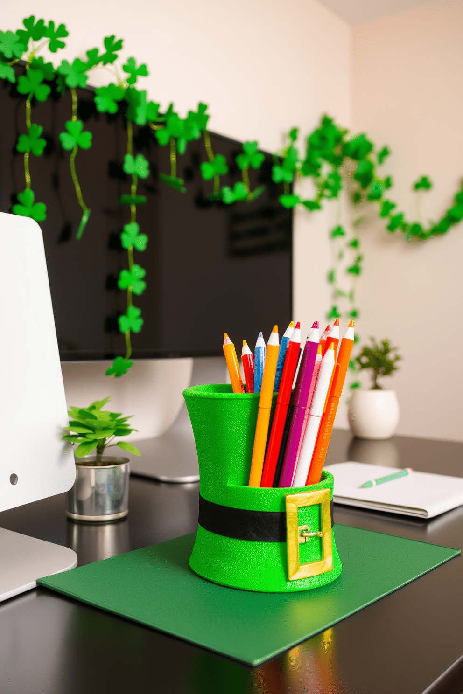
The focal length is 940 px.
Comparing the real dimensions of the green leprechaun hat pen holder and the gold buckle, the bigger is the green leprechaun hat pen holder.
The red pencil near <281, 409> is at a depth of 61 centimeters.
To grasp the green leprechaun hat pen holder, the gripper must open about 9 centimeters.
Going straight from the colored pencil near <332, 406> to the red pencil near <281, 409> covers 4 centimeters.
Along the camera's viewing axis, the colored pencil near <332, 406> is 62 centimeters out.
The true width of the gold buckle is 3 centimeters.
